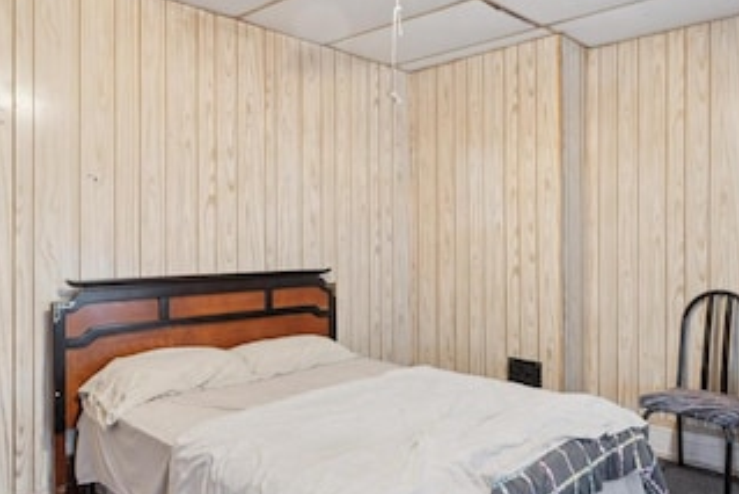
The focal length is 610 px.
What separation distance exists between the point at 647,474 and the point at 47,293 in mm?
2717

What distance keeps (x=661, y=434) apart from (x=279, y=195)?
2752 millimetres

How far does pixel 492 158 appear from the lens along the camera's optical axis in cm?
410

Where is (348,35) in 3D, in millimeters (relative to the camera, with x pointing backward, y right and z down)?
(-3793, -111, -1316)

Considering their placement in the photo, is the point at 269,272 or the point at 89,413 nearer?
the point at 89,413

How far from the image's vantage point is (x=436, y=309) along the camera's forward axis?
4.47 m

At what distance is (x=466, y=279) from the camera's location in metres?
4.27

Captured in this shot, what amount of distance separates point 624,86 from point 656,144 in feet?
1.43

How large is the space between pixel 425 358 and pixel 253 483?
9.32 ft

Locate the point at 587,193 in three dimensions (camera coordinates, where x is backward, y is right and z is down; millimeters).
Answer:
(-3930, 1453, -356)

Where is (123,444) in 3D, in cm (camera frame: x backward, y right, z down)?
(-254, -97, 78)

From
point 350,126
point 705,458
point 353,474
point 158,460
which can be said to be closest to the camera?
point 353,474

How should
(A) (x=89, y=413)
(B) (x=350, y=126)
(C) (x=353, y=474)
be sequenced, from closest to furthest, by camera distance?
(C) (x=353, y=474) → (A) (x=89, y=413) → (B) (x=350, y=126)

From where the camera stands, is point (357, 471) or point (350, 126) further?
point (350, 126)

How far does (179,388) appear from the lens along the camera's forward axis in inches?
110

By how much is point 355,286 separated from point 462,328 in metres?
0.81

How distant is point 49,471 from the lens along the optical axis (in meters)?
2.94

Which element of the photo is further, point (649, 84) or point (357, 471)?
point (649, 84)

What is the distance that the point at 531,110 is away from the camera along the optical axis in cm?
385

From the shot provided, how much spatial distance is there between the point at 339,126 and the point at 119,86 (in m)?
1.45

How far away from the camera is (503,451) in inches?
77.2

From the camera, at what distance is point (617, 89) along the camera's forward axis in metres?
3.77

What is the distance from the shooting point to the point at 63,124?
2.98 m
